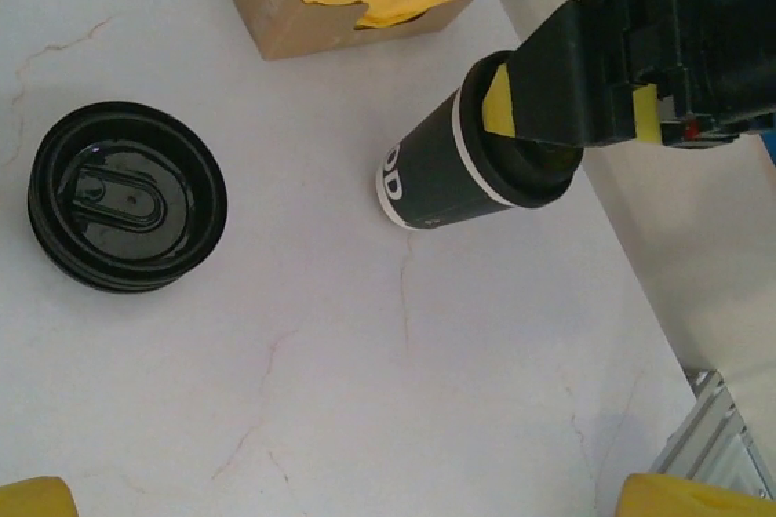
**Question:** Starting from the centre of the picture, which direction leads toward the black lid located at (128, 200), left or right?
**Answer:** left

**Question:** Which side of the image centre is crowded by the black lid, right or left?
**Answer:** left

